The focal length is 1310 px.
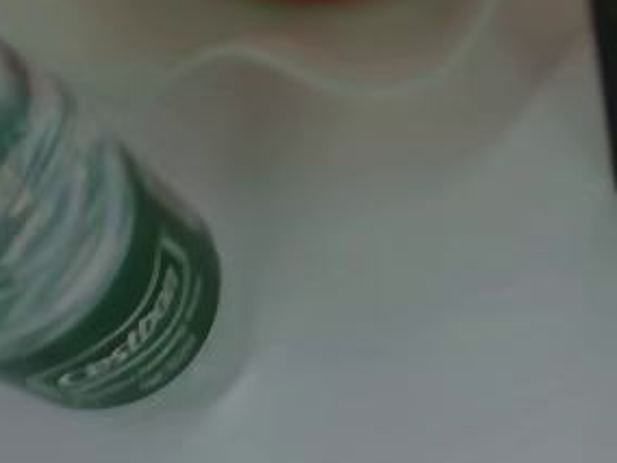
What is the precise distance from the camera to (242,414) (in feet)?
1.103

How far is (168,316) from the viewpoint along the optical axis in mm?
290

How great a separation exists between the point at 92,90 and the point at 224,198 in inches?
2.05

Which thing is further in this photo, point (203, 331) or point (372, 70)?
point (372, 70)

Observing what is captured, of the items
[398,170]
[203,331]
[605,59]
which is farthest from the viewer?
[398,170]

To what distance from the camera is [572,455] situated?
31.1 centimetres

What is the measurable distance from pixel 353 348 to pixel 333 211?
3.8cm

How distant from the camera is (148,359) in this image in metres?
0.295

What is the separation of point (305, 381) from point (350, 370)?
1.2 centimetres

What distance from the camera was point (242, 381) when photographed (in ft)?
1.112

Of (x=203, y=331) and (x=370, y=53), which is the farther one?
(x=370, y=53)

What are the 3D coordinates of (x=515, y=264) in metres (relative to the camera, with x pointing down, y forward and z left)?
(0.008, 0.330, -0.052)

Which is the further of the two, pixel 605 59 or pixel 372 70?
pixel 372 70

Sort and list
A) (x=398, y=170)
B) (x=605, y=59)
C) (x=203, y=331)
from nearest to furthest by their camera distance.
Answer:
(x=605, y=59), (x=203, y=331), (x=398, y=170)

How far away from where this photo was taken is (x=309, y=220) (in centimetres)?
34.9

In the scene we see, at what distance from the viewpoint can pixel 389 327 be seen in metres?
0.333

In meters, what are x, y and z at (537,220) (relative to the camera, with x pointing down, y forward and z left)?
(-0.003, 0.333, -0.058)

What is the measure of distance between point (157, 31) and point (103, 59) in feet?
0.056

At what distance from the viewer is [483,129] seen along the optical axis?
34.5cm

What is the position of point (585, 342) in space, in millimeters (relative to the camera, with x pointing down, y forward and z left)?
(27, 319, -68)

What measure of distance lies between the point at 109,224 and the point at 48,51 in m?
0.139

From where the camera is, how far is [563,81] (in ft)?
1.127
